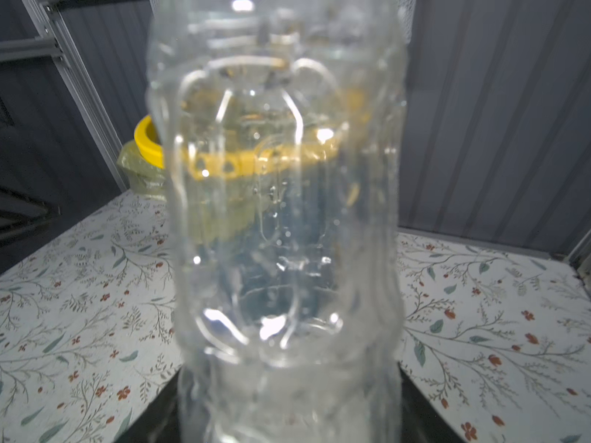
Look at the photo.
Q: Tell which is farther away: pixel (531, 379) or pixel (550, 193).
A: Pixel (550, 193).
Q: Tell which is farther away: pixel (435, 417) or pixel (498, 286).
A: Pixel (498, 286).
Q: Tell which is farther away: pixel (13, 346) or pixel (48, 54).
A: Pixel (48, 54).
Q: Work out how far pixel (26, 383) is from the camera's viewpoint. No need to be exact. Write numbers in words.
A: Thirty-seven centimetres.
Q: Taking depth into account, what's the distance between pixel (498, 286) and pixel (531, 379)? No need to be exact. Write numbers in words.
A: Fourteen centimetres.
